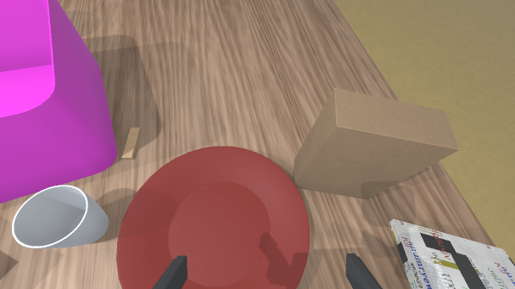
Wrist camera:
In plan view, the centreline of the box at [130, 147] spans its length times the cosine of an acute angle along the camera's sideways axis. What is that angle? 88 deg
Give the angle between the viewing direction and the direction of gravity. 31 deg
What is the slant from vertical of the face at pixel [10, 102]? 90 deg
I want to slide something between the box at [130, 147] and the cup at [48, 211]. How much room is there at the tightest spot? 0.07 metres
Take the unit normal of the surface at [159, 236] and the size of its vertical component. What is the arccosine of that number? 20 deg
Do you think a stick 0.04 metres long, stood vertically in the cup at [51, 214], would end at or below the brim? yes
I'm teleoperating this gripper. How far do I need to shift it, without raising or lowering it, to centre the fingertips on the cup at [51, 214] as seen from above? 0.20 metres
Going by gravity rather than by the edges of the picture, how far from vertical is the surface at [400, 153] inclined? 0 deg
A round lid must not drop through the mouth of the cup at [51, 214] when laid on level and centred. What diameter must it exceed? 0.06 metres
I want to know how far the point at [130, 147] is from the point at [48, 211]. 0.11 metres
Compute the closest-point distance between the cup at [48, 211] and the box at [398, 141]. 0.23 metres
